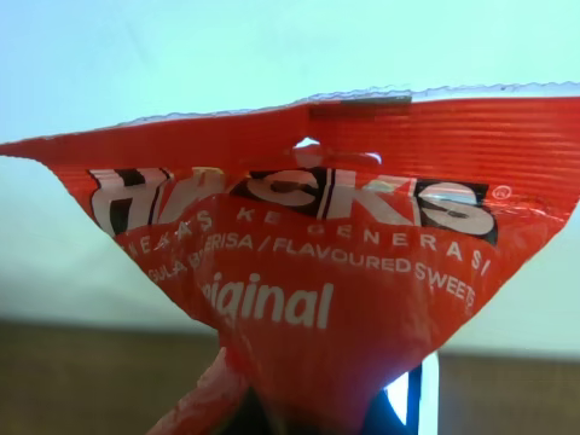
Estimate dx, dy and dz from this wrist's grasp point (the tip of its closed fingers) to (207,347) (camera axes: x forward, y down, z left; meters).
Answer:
(0.233, 0.073, 0.073)

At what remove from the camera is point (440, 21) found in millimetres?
142

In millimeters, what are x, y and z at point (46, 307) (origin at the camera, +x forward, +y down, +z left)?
(389, 87, 233)

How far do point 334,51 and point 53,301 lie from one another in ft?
1.16

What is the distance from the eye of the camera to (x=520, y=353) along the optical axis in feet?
0.85

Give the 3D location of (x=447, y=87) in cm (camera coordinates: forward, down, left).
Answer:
(15.8, -5.4, -6.5)

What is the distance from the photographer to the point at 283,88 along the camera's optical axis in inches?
6.94

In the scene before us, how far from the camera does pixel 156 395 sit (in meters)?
0.31

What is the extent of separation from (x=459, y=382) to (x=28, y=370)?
358 mm

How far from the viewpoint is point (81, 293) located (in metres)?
0.35

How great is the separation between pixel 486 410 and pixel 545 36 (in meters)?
0.22

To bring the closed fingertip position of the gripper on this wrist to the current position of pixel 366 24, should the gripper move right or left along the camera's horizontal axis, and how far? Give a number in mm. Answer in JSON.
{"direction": "right", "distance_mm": 24}

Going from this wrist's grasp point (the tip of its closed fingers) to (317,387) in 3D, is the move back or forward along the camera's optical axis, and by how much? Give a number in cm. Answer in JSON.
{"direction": "back", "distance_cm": 2.8}

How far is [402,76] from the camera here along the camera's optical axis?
16.0cm

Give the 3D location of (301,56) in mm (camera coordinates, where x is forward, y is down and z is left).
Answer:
(164, -68, -5)

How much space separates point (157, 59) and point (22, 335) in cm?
34.3

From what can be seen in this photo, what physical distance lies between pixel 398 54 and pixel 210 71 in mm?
83

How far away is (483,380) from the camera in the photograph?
9.98 inches

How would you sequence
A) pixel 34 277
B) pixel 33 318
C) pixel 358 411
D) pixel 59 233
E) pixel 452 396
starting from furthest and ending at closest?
1. pixel 33 318
2. pixel 34 277
3. pixel 59 233
4. pixel 452 396
5. pixel 358 411

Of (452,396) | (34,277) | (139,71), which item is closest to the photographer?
(139,71)

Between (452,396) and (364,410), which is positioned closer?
(364,410)

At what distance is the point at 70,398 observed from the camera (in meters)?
0.32

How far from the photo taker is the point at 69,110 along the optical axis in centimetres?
21.4

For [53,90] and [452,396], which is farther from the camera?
[452,396]

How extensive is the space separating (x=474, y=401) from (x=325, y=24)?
0.787ft

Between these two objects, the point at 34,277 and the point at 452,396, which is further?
the point at 34,277

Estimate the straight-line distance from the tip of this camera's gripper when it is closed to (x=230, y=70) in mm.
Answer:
133
